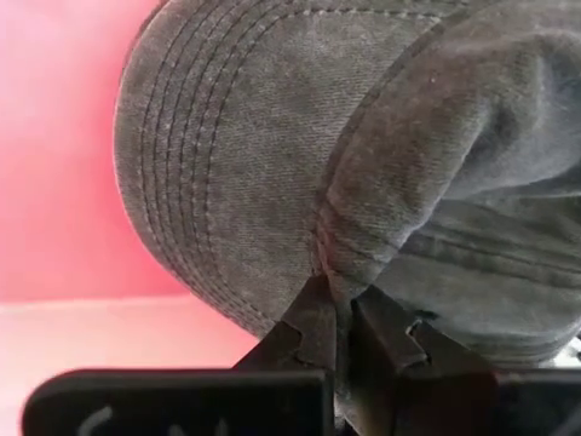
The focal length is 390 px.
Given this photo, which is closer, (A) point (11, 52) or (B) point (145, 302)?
(A) point (11, 52)

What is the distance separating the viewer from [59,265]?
16.0 centimetres

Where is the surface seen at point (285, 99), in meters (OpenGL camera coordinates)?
(-0.001, 0.030, -0.100)

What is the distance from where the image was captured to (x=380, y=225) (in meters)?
0.087

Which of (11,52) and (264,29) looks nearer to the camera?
(264,29)

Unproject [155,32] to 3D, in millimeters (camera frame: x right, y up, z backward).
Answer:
(-38, 53, -112)

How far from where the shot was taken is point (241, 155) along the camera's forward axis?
0.339 feet

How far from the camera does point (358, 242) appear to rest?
8.8 cm

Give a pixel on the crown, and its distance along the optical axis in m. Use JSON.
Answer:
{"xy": [332, 262], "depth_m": 0.091}

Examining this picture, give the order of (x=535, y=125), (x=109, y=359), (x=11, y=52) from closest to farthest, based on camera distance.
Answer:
(x=535, y=125) < (x=11, y=52) < (x=109, y=359)

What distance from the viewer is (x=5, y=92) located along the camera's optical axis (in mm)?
137

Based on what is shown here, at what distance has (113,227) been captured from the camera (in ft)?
0.544

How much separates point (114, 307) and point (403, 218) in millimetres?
143

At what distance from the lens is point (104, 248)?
0.167 meters

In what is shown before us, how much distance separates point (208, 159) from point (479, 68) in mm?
68

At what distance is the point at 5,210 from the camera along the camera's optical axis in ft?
0.479

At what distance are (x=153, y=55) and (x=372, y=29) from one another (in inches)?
2.38

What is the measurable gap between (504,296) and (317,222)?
64 mm
